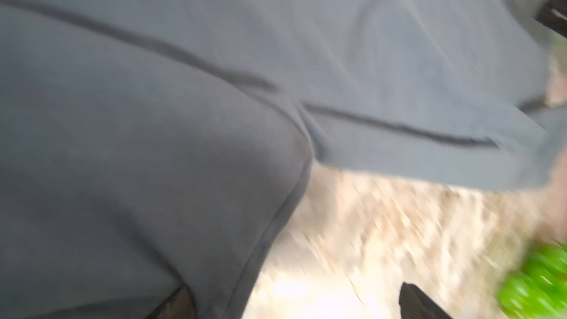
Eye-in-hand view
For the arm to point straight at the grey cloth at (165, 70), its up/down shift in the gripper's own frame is 7.7 cm up.
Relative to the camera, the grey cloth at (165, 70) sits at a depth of 8.7 cm.
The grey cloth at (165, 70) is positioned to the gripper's left.
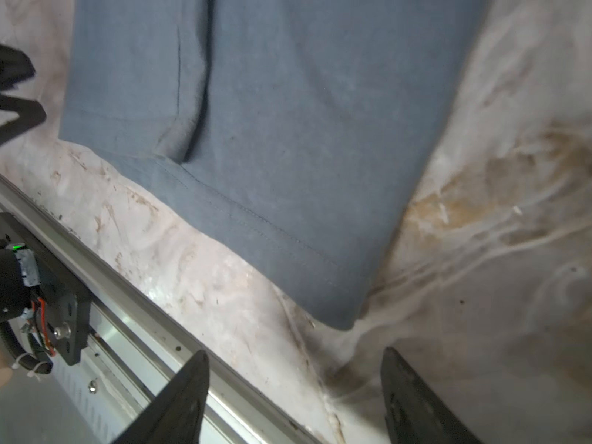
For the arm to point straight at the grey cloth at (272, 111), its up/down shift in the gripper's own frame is 7.8 cm up.
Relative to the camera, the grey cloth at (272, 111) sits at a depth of 10.6 cm.
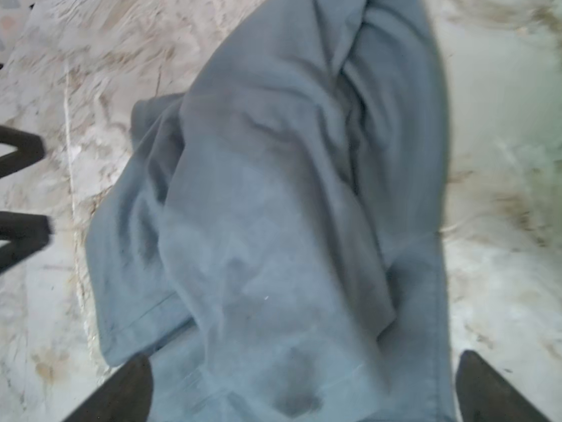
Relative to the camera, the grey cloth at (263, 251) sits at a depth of 18.6 cm.
